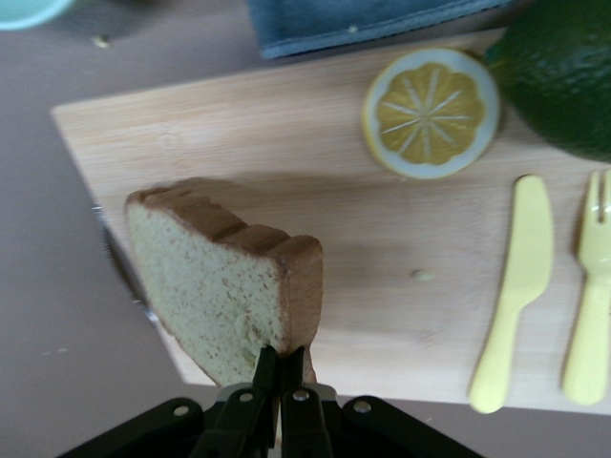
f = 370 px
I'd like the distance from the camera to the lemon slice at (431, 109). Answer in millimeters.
approximately 164 mm
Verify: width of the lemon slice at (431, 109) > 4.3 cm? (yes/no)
yes
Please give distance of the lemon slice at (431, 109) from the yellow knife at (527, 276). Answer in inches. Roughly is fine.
approximately 4 in
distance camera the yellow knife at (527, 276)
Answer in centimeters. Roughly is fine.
approximately 20 cm
